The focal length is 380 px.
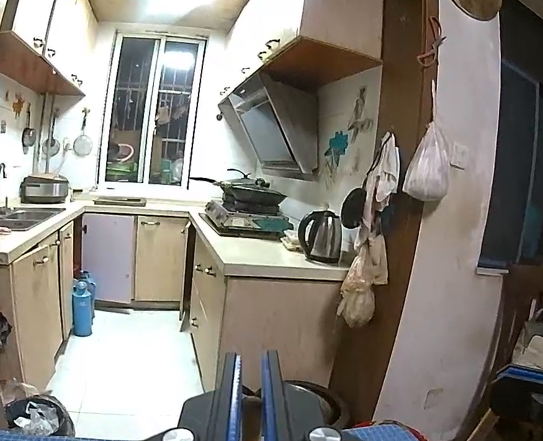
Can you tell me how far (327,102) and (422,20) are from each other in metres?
0.86

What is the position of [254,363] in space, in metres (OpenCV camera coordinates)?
(-0.065, 0.570, 1.454)

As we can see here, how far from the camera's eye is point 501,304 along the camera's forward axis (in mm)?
1457

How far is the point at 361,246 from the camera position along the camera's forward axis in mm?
1346

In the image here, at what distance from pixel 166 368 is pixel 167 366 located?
0.02 m

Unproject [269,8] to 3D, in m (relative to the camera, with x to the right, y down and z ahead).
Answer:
(0.001, -1.104, 1.760)

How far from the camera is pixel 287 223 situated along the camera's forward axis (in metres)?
2.00

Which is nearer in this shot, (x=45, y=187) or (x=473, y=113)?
(x=473, y=113)

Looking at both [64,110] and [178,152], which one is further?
[178,152]

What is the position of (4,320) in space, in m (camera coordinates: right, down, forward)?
(-0.998, 0.340, 1.131)

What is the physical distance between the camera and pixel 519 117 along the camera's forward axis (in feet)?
4.71

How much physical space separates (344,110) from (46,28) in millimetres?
1575

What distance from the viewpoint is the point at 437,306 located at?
132.0 cm

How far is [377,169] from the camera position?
1306 millimetres

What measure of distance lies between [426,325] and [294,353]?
54.8 centimetres

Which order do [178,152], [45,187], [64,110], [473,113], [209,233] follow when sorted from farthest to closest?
[178,152], [64,110], [45,187], [209,233], [473,113]

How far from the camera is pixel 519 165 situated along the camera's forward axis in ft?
4.84

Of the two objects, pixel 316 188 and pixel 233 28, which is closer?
pixel 316 188

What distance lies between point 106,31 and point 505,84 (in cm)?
295.1

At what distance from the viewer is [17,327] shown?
117.9 centimetres

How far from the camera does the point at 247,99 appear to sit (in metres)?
2.28

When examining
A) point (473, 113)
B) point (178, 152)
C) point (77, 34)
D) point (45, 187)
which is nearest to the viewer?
point (473, 113)

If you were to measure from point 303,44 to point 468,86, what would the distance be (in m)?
0.65
